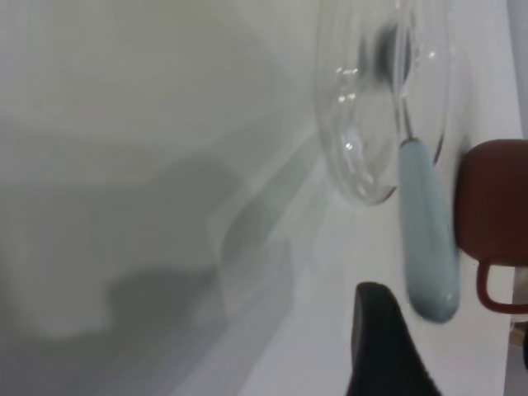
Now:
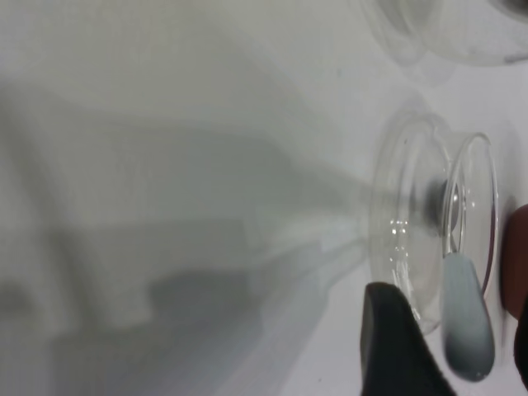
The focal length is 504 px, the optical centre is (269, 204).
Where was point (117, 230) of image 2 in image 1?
out of view
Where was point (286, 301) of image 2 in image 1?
[262, 35]
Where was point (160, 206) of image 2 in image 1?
out of view
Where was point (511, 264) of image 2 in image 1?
[464, 187]
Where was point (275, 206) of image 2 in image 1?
out of view
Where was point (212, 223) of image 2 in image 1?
out of view
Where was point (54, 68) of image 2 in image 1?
out of view
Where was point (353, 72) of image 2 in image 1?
out of view
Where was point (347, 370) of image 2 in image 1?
[315, 165]
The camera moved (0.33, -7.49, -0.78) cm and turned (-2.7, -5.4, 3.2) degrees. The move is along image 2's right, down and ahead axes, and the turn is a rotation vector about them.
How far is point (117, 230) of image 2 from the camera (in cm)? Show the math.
In image 1: out of view, so can't triangulate
Depth ≈ 8.9 cm
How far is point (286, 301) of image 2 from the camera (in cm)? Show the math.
In image 1: (262, 35)
Lens distortion: small
Corrected for the turn = (262, 35) rotated by (2.7, 5.4, -3.2) degrees = (300, 7)
Parallax in y = 7 - 301 = -294 px
Pixels from centre = 7 - 204 = -197 px
Depth = (focal length · move down - pixels from centre · move ahead) / parallax = (504 · (-7.49) - (-197) · (-0.78)) / (-294) = (-3774.96 - 153.66) / (-294) = -3928.62 / (-294) = 13.4 cm
